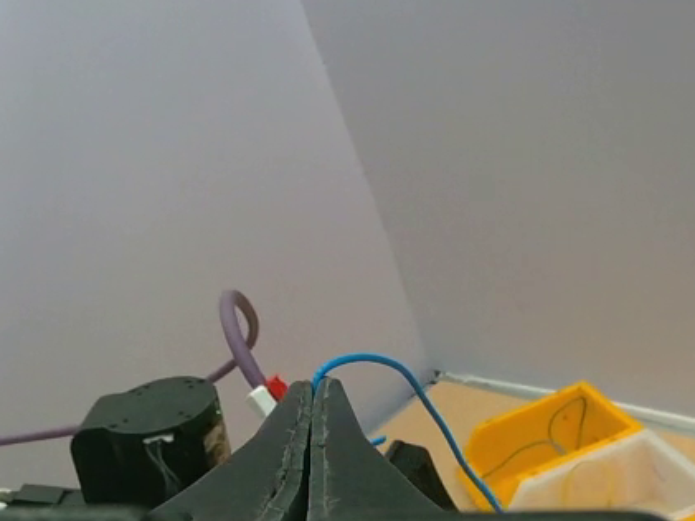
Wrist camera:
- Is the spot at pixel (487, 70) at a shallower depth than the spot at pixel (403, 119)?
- yes
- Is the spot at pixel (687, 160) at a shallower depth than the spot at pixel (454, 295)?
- yes
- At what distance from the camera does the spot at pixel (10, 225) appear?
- 0.692 metres
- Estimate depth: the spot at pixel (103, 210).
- 0.751 metres
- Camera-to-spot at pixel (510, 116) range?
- 0.750 metres
